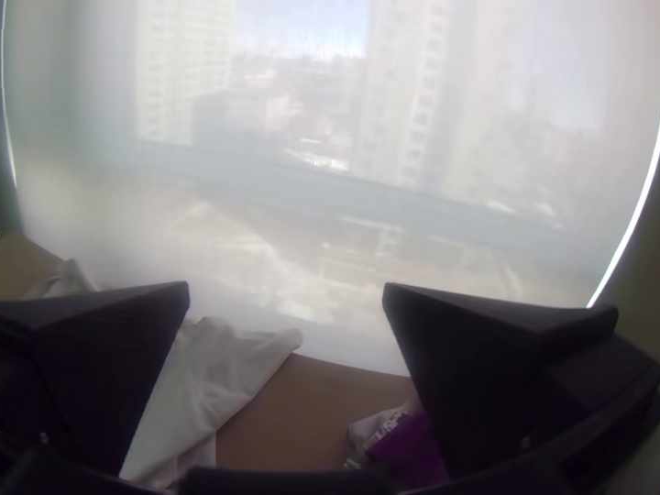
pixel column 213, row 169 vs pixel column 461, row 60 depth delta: 0.179 meters
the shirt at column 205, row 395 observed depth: 0.390 meters
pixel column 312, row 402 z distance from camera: 0.420 meters
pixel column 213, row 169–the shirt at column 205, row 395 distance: 0.422 meters
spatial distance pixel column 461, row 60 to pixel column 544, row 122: 0.183 meters
